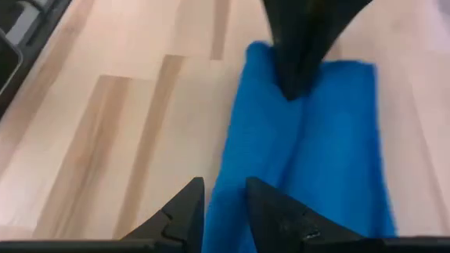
Tell me the gap between the fingertips and the blue towel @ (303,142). (Unit: inches) Roughly is fine. -> 2
